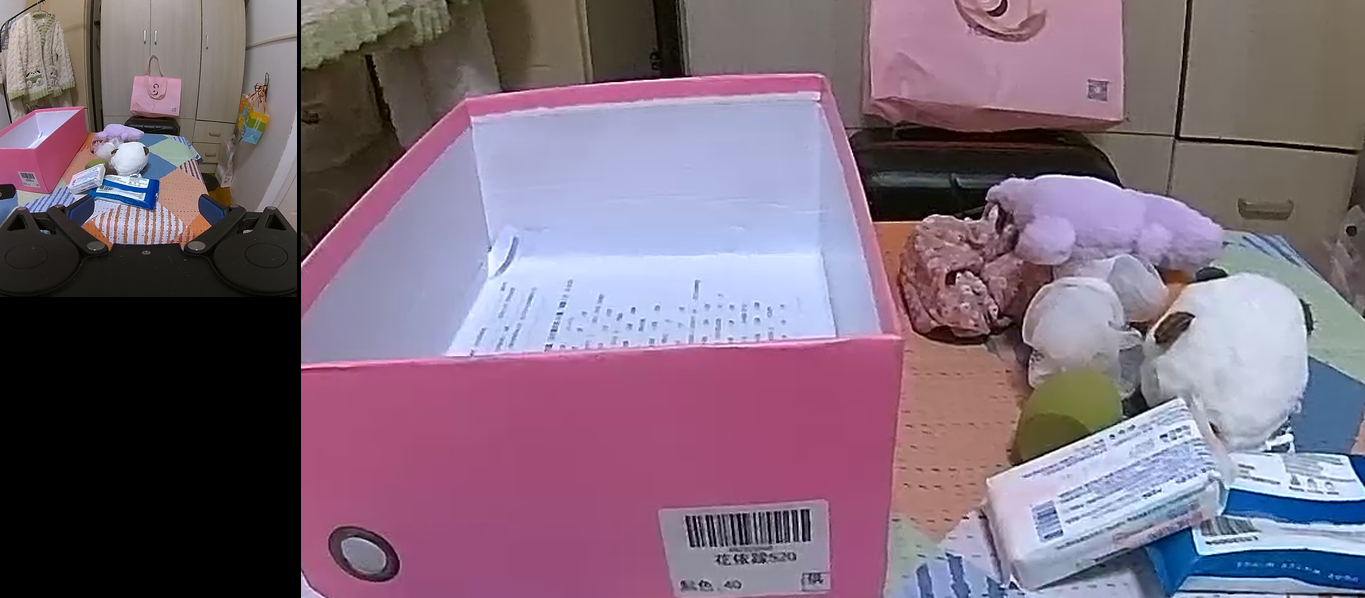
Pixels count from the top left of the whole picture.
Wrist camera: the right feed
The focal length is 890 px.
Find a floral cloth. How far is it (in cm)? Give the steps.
Location: (950, 273)
Edge pixels: (918, 224), (1005, 328)
Size in pixels = sqrt((1005 - 918)^2 + (328 - 224)^2) = 136 px
Physical size ≈ 7.1 cm
Depth = focal length * physical size / size in pixels = 890 * 7.1 / 136 = 46.5 cm
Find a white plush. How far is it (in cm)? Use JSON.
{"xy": [1236, 356], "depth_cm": 31.7}
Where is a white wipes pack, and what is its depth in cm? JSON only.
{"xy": [1104, 505], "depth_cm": 28.0}
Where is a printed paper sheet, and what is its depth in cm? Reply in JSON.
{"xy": [646, 308], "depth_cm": 46.2}
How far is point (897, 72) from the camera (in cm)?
98.6
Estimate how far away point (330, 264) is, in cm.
29.9
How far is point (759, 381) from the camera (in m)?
0.228
